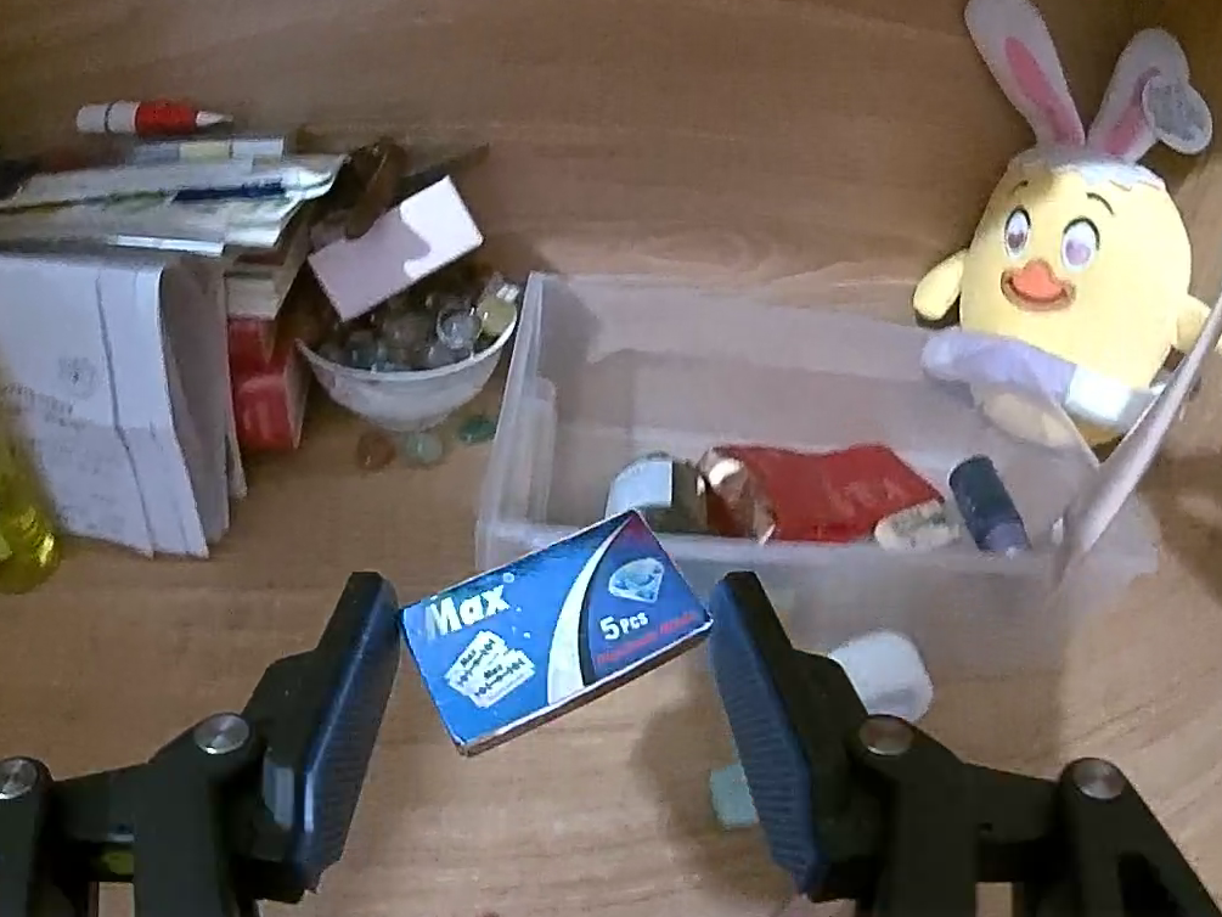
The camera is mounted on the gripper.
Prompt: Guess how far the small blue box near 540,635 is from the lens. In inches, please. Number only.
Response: 4.5

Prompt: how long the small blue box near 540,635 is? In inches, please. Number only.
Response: 1.8

